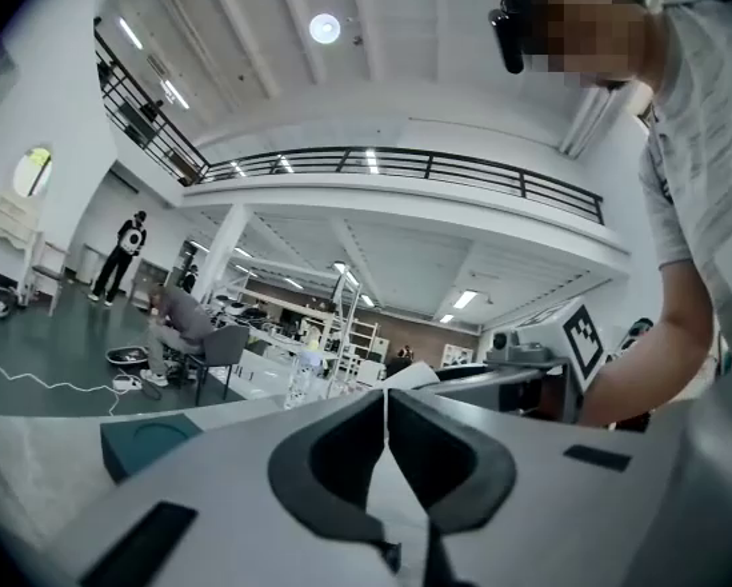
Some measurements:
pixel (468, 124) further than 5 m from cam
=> no
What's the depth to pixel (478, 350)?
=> 5.91 m
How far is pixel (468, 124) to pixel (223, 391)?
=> 5.30 m
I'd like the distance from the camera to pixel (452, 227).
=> 1.92 m
